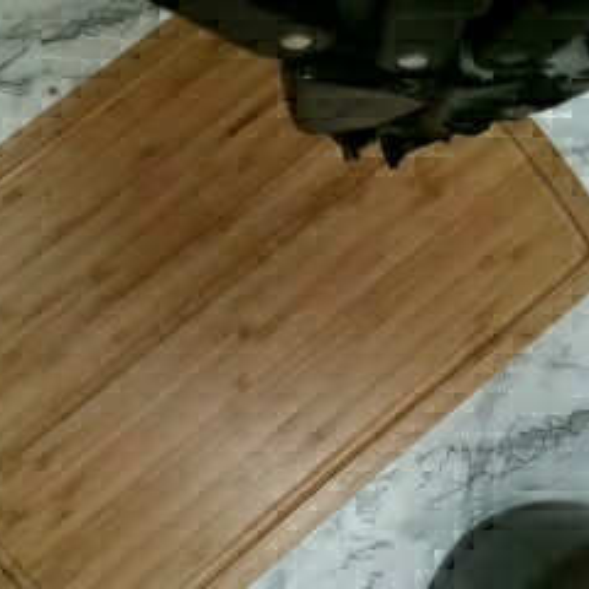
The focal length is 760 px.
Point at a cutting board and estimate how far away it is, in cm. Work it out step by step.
Position in the image: (200, 332)
Edges: (64, 99), (357, 489)
Span in pixels = sqrt((357 - 64)^2 + (489 - 99)^2) = 488 px
True span: about 29.8 cm
Distance = focal length * true span / span in pixels = 760 * 29.8 / 488 = 46.4 cm
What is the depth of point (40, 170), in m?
0.468
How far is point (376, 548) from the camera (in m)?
0.435
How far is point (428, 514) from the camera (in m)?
0.438
